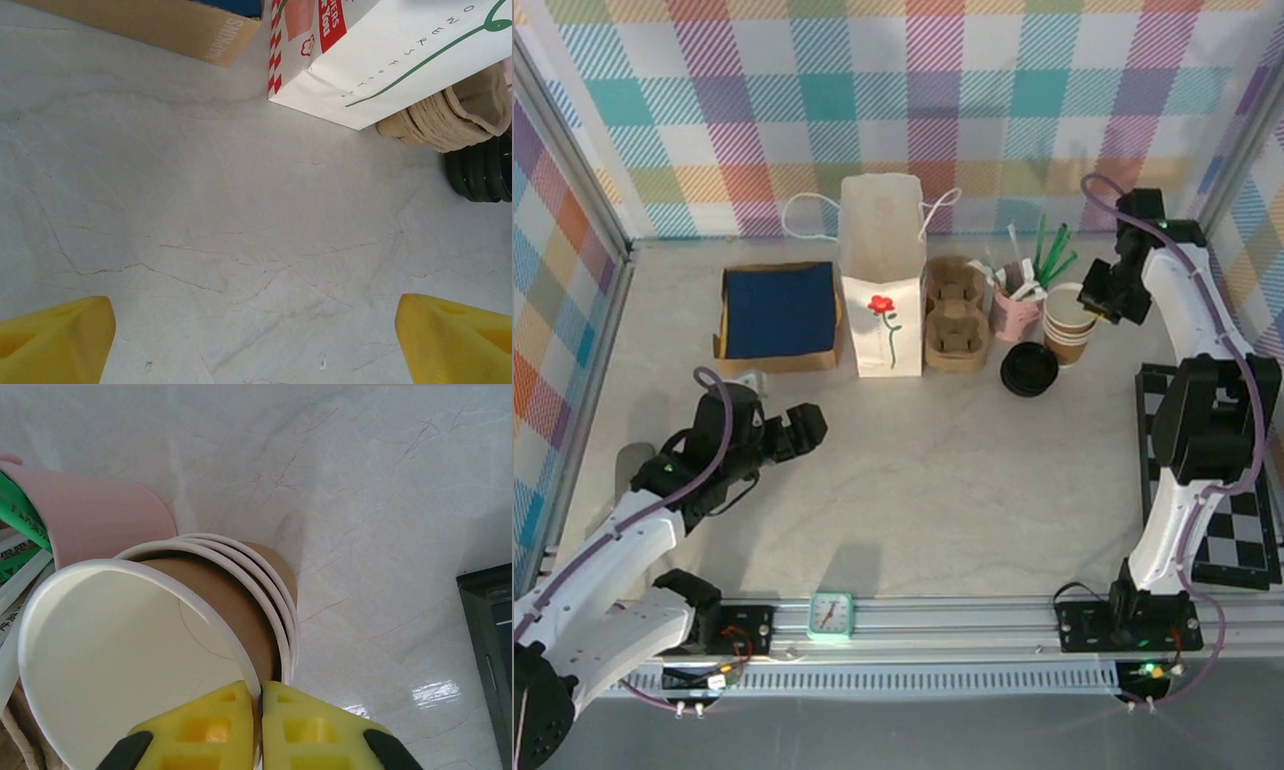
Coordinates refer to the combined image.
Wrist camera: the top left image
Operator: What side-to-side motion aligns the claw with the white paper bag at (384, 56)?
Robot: right: 9.1 cm
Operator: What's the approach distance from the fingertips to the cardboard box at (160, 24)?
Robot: 17.5 cm
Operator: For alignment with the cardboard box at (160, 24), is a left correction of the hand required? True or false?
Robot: true
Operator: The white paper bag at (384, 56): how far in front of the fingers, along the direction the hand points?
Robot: 16.5 cm
